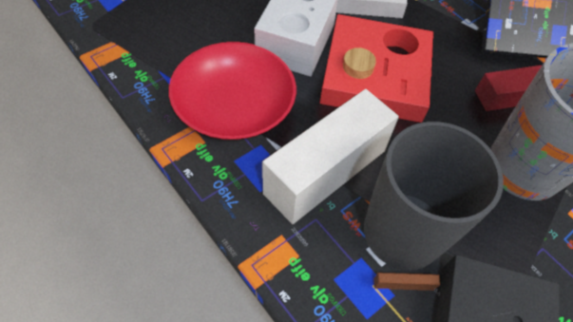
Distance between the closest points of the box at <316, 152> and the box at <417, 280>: 8.7 centimetres
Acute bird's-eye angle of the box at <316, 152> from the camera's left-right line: 41°
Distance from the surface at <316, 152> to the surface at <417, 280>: 14.1 centimetres
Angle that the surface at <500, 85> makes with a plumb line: 90°
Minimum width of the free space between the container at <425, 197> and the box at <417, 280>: 0.8 centimetres
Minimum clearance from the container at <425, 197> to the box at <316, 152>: 3.3 centimetres
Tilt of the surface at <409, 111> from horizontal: 90°
